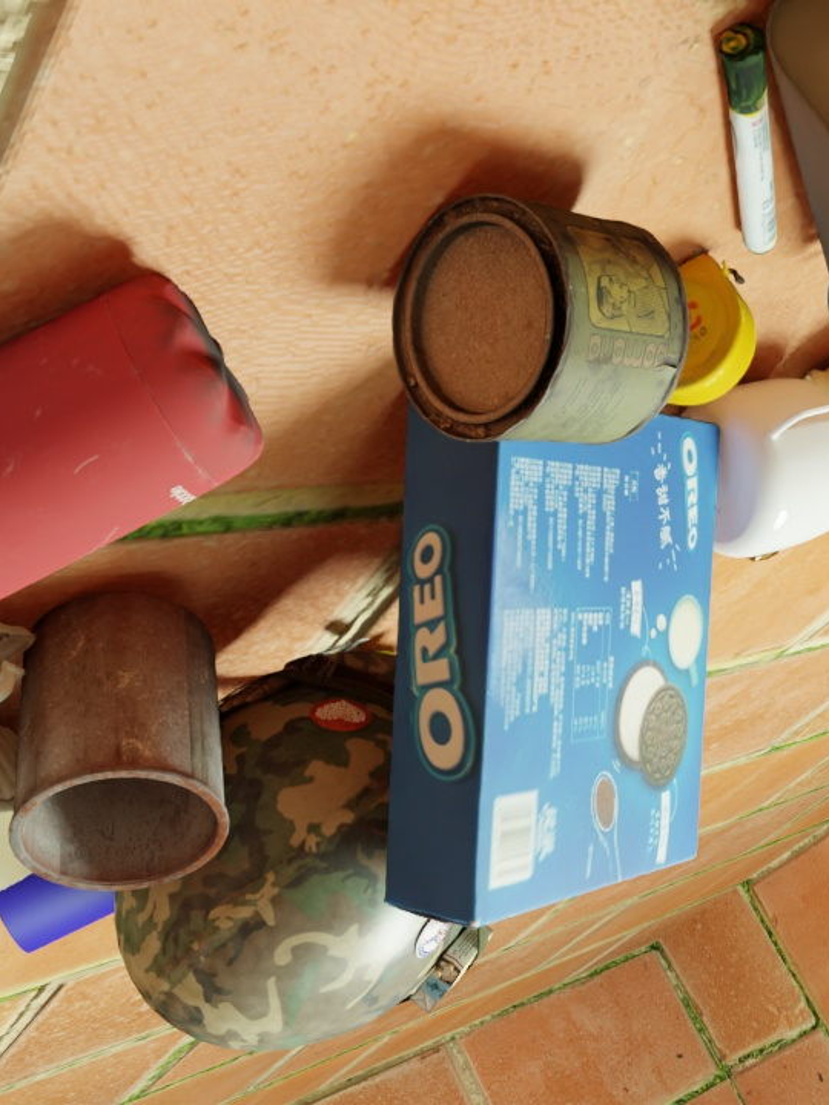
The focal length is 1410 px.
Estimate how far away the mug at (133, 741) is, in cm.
64.1
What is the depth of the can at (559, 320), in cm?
53.8
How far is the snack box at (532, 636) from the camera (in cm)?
68.4
